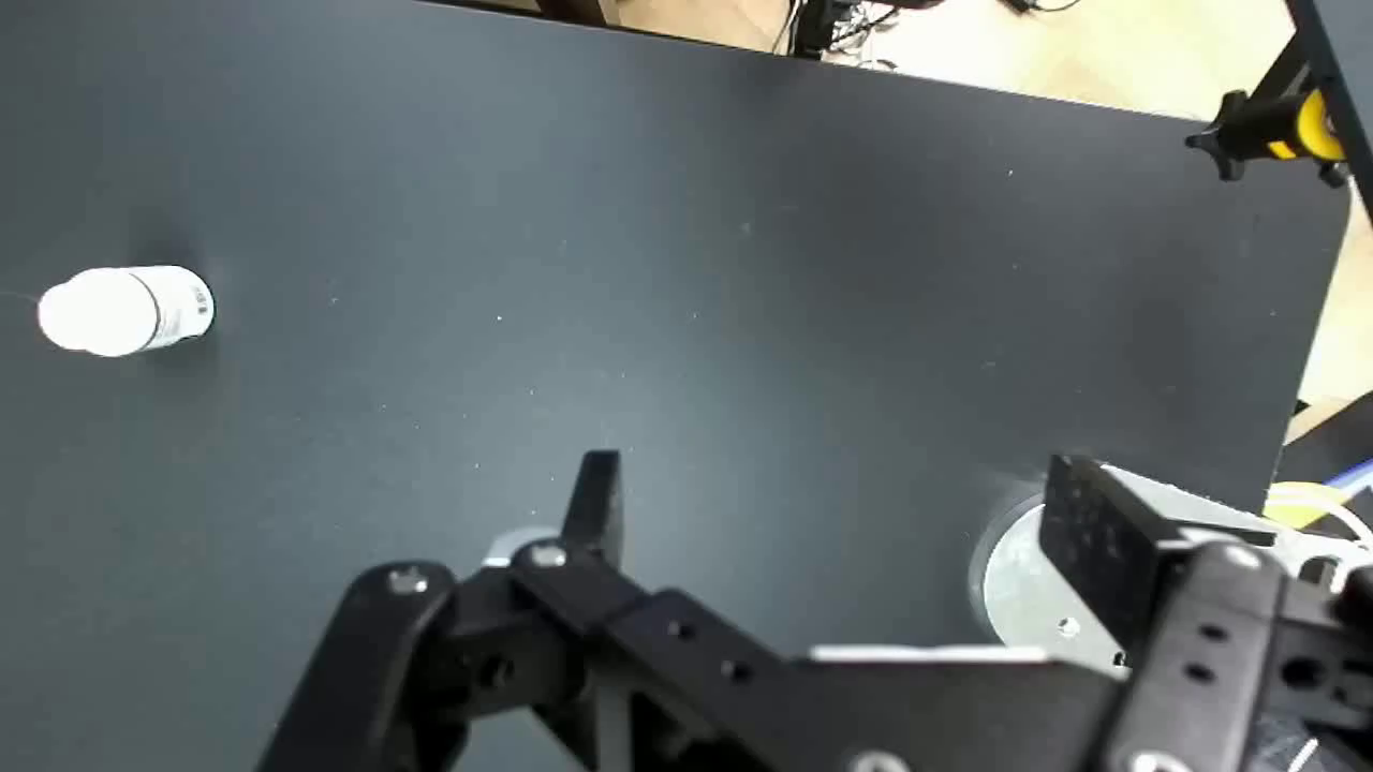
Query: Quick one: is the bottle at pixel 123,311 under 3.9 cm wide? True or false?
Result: false
